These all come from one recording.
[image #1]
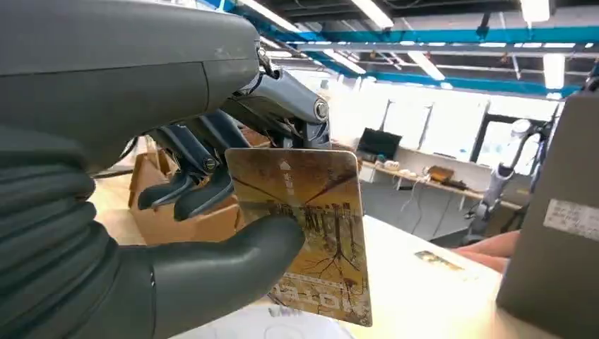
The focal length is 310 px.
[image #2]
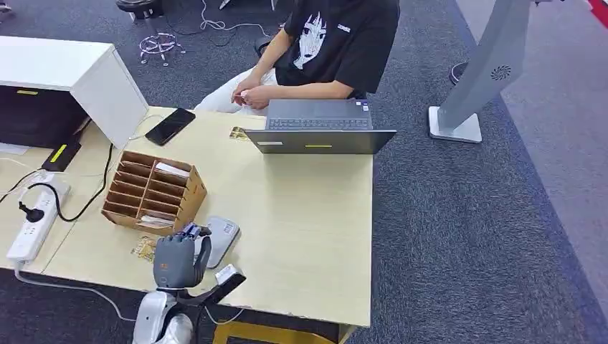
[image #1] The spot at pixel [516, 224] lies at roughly 169 cm from the camera.
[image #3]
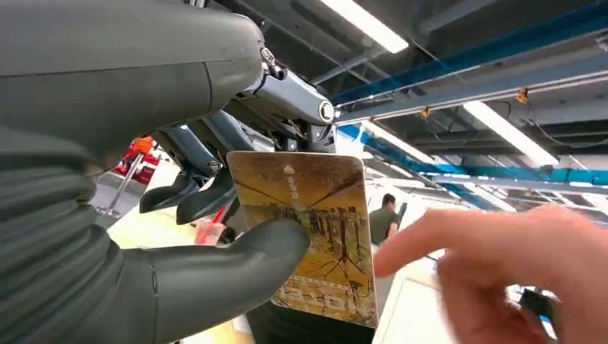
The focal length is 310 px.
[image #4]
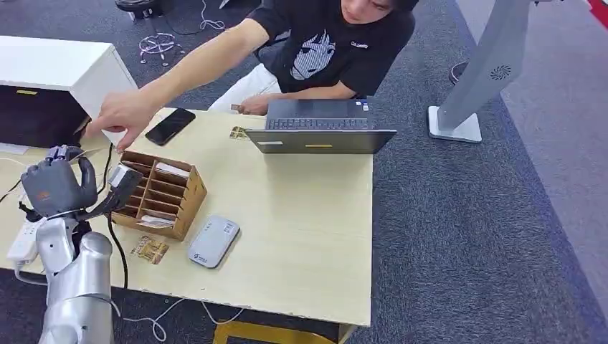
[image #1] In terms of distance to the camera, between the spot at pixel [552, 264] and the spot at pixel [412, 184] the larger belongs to the spot at pixel [412, 184].
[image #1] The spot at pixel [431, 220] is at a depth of 247 cm.
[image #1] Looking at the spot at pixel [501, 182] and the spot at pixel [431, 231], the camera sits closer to the spot at pixel [501, 182].
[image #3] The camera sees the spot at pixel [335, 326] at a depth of 54 cm.
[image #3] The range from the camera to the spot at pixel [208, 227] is 95 cm.
